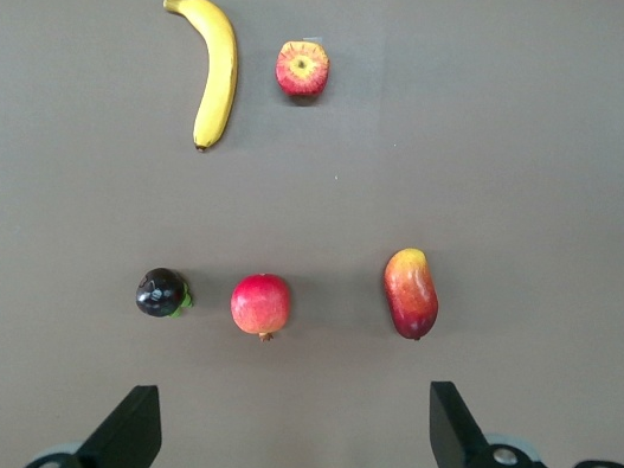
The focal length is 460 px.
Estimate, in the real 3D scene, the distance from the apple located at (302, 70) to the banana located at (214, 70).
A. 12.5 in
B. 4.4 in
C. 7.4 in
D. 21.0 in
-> B. 4.4 in
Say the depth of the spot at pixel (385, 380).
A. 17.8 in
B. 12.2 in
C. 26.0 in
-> C. 26.0 in
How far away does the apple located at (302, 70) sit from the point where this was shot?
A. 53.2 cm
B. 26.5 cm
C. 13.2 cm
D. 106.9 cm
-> A. 53.2 cm
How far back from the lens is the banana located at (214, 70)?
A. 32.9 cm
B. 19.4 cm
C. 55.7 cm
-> C. 55.7 cm
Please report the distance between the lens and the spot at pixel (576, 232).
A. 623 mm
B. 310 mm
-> A. 623 mm
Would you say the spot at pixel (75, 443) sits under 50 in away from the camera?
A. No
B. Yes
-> B. Yes
